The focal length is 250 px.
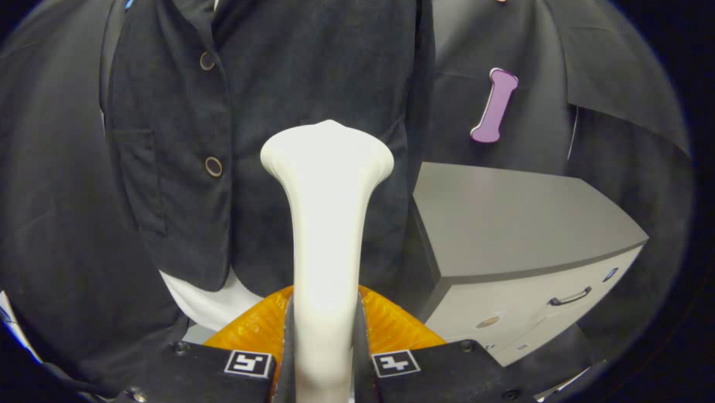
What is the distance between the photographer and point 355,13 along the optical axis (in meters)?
0.18

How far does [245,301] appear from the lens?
306 millimetres

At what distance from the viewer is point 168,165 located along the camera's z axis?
0.22 metres

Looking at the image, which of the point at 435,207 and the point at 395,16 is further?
the point at 435,207

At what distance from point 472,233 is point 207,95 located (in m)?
0.33

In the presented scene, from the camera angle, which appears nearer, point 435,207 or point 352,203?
point 352,203

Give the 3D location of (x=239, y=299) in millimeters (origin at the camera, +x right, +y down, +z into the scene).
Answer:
(-165, 167, 304)

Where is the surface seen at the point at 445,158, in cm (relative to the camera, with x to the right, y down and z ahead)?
(29.2, -15.7, 77.0)

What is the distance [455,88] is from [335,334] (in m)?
0.77

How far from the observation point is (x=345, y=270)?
0.12 meters

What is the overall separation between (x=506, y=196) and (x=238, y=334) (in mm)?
394

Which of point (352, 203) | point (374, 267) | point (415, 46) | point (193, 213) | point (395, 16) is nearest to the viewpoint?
point (352, 203)

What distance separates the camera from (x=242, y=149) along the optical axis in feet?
0.75

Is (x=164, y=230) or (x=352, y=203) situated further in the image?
(x=164, y=230)

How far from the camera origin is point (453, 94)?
646 mm

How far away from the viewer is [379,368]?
0.203ft

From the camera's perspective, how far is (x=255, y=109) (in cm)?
21.4

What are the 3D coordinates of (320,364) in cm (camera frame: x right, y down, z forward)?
(-1.4, 8.9, 9.2)

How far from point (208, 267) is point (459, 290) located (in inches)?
11.59

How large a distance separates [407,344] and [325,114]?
0.714 feet

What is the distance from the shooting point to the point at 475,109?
2.224ft

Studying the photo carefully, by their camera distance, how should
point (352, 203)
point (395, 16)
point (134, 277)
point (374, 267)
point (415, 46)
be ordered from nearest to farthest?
point (352, 203)
point (395, 16)
point (415, 46)
point (374, 267)
point (134, 277)

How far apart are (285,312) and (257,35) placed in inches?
10.67
